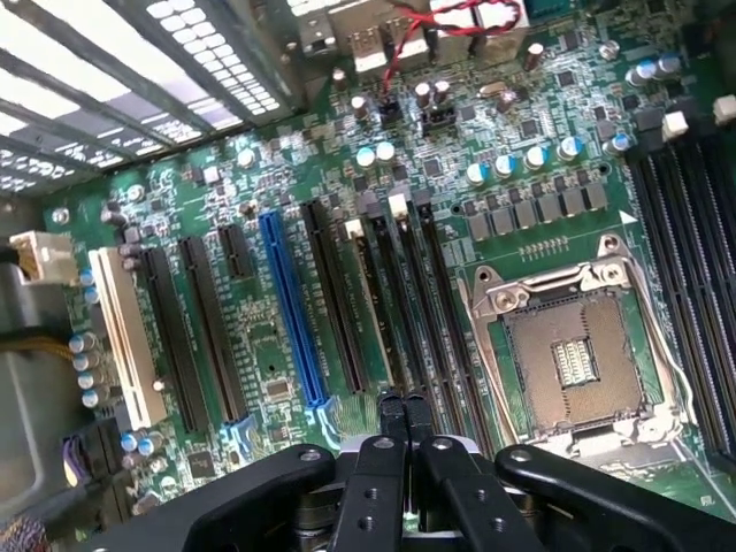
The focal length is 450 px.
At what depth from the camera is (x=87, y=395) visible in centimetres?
21.6

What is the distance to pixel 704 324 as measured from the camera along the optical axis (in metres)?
0.190

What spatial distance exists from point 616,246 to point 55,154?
0.246 m

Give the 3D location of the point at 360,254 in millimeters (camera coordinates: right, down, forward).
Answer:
(-3, -12, 204)

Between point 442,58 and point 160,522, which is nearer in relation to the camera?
point 160,522

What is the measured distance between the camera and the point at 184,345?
21.7 centimetres

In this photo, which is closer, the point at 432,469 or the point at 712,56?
the point at 432,469

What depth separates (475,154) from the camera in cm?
20.4

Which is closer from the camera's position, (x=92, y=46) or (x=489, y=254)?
(x=92, y=46)

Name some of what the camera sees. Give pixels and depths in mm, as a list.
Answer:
- empty processor socket [569, 352]: 200 mm

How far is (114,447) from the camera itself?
0.216 m

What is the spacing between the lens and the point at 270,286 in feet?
0.708

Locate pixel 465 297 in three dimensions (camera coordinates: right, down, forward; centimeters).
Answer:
(4.4, 0.7, 20.5)

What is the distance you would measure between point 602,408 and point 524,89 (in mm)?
146

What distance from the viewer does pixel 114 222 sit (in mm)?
215

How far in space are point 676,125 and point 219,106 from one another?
0.185 metres

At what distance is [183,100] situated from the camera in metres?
0.178

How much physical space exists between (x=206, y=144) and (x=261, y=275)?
0.069 m
